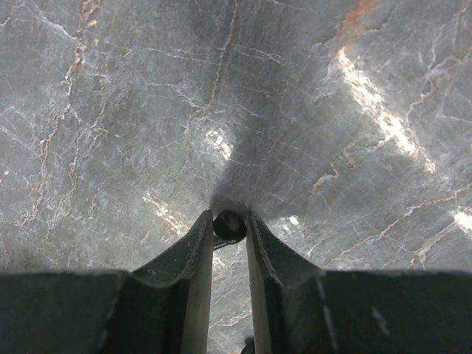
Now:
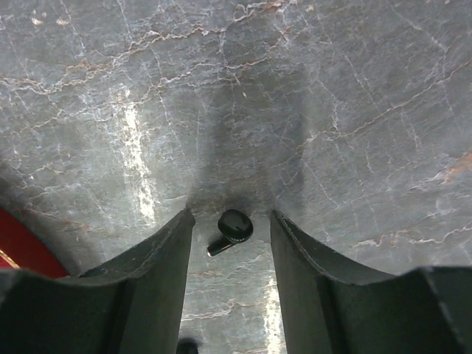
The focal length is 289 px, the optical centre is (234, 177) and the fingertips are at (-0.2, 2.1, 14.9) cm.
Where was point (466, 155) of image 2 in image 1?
[340, 25]
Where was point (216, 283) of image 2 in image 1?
[228, 284]
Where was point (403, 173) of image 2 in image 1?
[292, 95]
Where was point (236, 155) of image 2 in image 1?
[151, 181]
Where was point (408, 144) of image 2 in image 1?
[269, 67]
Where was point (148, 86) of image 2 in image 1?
[68, 176]
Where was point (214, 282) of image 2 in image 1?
[226, 284]
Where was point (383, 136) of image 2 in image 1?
[239, 79]
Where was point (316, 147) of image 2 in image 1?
[197, 133]
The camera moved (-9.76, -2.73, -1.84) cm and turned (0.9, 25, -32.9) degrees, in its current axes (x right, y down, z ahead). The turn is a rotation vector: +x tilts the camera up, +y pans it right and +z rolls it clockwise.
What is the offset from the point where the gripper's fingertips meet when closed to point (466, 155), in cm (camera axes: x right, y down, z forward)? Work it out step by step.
In image 1: (340, 25)
Lens distortion: small
Without the rotation = (340, 25) rotated by (-0.9, -25, 32.9) degrees = (272, 86)
Shift in x = 272 - 466 = -194 px
Pixels from centre = 272 - 234 = 38 px
Depth = (focal length × move right - pixels from centre × move ahead) / shift = (289 × (-9.76) - 38 × (-1.84)) / (-194) = (-2820.64 - (-69.92)) / (-194) = -2750.72 / (-194) = 14.2 cm
Right of the camera = (x - centre x) × depth / focal length = (466 - 234) × 14.2 / 289 = 11.4 cm
Down from the camera = (y - centre y) × depth / focal length = (155 - 177) × 14.2 / 289 = -1.1 cm
Offset = (right, down, depth) - fingertips = (11.4, -1.1, 14.2) - (-0.2, 2.1, 14.9) = (11.6, -3.2, -0.7) cm
Between the fingers? no
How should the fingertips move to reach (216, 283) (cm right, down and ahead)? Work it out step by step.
In image 1: (228, 284)
Lens distortion: small
Without the rotation = (228, 284) rotated by (-0.9, -25, 32.9) degrees = (26, 243)
Shift in x = 26 - 216 = -190 px
Pixels from centre = 26 - 234 = -208 px
Depth = (focal length × move right - pixels from centre × move ahead) / shift = (289 × (-9.76) - (-208) × (-1.84)) / (-190) = (-2820.64 - 382.72) / (-190) = -3203.36 / (-190) = 16.9 cm
Right of the camera = (x - centre x) × depth / focal length = (216 - 234) × 16.9 / 289 = -1.1 cm
Down from the camera = (y - centre y) × depth / focal length = (283 - 177) × 16.9 / 289 = 6.2 cm
Offset = (right, down, depth) - fingertips = (-1.1, 6.2, 16.9) - (-0.2, 2.1, 14.9) = (-0.9, 4.1, 2.0) cm
Between the fingers? no
